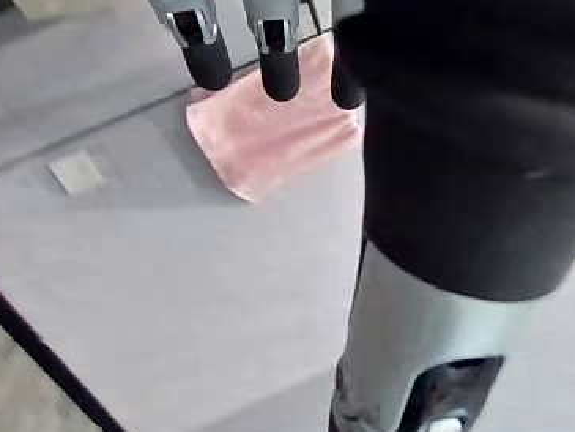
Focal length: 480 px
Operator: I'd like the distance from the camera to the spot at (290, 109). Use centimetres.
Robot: 99.1 centimetres.
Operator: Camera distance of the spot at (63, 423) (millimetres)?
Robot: 1212 millimetres.
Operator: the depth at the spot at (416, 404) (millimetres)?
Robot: 103 millimetres.
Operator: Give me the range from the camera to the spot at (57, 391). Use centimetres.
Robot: 124.1 centimetres.
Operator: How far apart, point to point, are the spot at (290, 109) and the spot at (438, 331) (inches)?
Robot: 37.5 inches.
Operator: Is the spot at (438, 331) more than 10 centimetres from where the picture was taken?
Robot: No.
